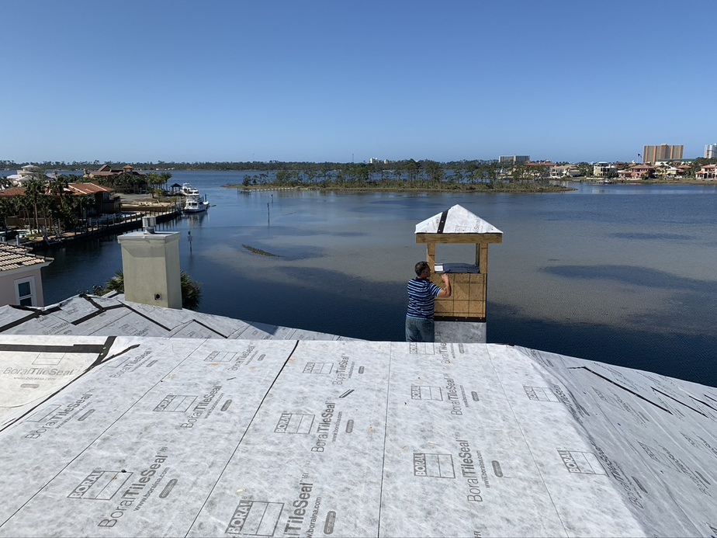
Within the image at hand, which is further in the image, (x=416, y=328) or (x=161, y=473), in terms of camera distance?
(x=416, y=328)

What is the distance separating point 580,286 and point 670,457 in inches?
958

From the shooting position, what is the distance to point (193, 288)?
867 inches

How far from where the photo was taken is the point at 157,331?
749 cm

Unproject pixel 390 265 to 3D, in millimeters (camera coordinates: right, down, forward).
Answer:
(1927, -186, 32062)

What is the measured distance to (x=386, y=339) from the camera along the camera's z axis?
61.6 ft

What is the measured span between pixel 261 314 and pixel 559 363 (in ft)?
58.3

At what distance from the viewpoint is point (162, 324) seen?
769 centimetres

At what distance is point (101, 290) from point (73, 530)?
859 inches

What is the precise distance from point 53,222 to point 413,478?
51607 millimetres

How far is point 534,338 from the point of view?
18.8 meters

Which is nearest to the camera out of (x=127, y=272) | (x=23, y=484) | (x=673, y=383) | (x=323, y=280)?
(x=23, y=484)

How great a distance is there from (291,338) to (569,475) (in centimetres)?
532

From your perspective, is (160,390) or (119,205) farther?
(119,205)

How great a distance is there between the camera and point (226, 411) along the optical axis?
4129 mm

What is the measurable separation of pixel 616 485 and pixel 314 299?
21.9m

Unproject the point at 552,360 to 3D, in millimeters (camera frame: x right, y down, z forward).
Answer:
(2045, 967, 5660)

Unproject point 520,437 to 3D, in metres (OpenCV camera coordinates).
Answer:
(1.13, 1.18, 3.74)

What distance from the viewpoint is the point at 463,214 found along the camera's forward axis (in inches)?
289

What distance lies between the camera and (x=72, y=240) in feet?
149

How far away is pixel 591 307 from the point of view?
74.4 feet

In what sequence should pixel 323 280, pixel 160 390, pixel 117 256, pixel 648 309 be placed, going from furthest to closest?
1. pixel 117 256
2. pixel 323 280
3. pixel 648 309
4. pixel 160 390

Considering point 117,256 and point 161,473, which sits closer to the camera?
point 161,473
